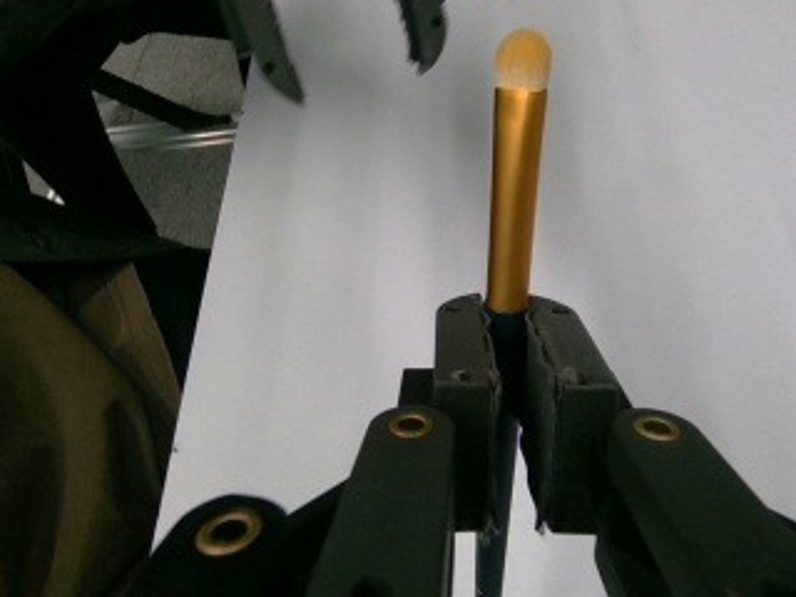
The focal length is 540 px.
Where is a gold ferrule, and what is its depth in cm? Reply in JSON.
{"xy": [518, 103], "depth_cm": 8.0}
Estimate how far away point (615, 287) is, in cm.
23.7
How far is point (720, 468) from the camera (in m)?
0.062
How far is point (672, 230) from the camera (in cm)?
24.7
